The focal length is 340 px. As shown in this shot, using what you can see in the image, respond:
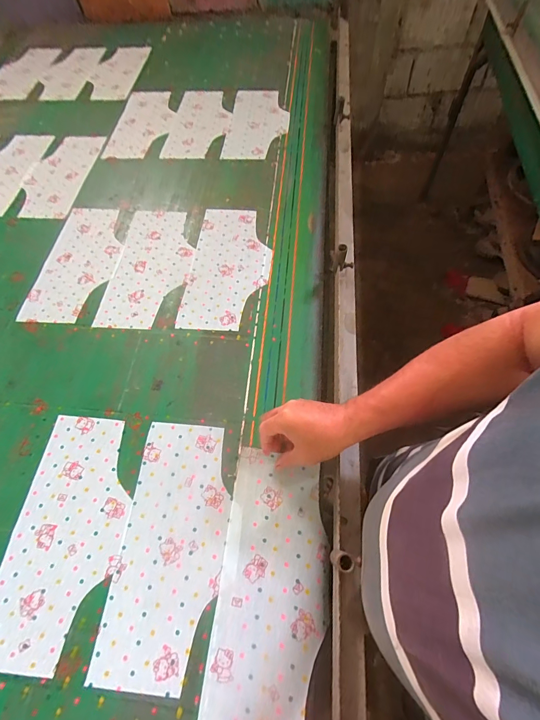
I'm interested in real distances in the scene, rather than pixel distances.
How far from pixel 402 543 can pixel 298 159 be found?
2.973ft

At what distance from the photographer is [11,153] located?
0.984 m

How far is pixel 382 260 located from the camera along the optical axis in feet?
6.253

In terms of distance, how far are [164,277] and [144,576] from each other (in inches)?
21.05

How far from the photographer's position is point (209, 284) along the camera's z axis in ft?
2.306

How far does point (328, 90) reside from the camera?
40.33 inches

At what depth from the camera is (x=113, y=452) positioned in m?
0.551

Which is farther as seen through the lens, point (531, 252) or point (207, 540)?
point (531, 252)

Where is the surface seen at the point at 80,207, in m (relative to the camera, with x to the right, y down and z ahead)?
(-0.469, -0.378, 0.850)

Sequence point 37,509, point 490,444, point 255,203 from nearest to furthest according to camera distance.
point 490,444, point 37,509, point 255,203

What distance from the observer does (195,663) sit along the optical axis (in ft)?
1.391

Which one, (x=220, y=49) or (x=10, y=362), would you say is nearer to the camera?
(x=10, y=362)

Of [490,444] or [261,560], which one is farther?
[261,560]

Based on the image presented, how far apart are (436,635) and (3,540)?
0.571 m

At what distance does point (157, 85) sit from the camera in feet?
3.826

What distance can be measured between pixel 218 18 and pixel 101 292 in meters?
1.898

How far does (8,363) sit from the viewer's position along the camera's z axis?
645 millimetres

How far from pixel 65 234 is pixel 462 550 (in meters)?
0.931

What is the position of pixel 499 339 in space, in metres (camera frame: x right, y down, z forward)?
(0.255, -0.022, 0.381)

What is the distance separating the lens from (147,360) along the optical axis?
2.054ft

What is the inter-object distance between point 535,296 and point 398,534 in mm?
1100

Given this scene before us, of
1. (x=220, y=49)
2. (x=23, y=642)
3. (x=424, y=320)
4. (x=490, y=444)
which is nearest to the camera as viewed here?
(x=490, y=444)

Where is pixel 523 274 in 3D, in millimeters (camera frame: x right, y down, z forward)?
(922, -310, 1252)
